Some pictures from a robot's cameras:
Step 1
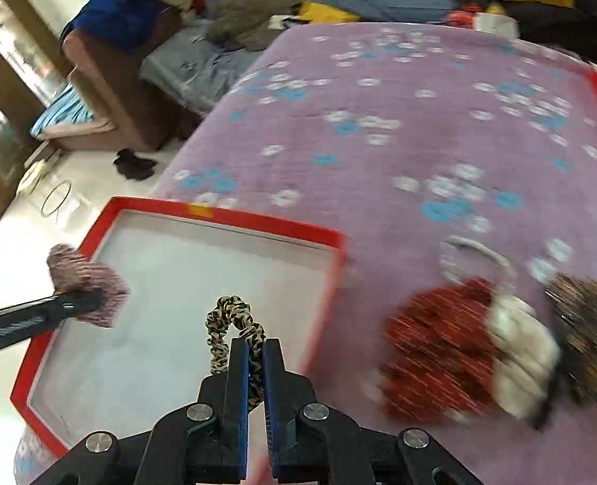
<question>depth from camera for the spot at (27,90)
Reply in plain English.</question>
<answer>The camera is 211.8 cm from the spot at (27,90).</answer>
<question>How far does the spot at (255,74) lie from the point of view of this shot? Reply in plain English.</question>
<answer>The depth is 46.0 cm.</answer>
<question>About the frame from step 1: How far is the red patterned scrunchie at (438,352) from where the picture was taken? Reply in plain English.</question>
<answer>17.0 cm from the camera.</answer>
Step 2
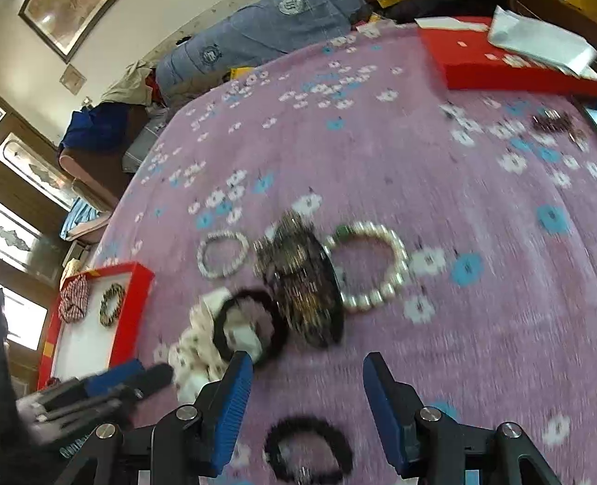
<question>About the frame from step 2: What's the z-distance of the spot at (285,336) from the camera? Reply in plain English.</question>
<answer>Somewhere near 19.6 cm.</answer>
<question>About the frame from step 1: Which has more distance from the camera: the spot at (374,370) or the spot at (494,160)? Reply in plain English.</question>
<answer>Farther: the spot at (494,160)</answer>
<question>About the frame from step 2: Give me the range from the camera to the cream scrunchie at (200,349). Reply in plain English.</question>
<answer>Its depth is about 19.1 cm.</answer>
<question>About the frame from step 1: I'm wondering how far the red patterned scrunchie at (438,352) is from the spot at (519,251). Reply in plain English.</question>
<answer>I get 13.5 cm.</answer>
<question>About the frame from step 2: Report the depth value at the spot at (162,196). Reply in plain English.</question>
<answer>About 41.3 cm from the camera.</answer>
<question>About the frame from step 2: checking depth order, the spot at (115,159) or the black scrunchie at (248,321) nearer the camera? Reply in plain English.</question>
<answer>The black scrunchie at (248,321).</answer>
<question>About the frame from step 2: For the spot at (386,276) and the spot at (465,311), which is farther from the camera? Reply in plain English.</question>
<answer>The more distant is the spot at (386,276).</answer>
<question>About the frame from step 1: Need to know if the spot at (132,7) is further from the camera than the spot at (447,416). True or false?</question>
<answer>true</answer>
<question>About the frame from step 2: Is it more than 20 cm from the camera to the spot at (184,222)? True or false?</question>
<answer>true</answer>
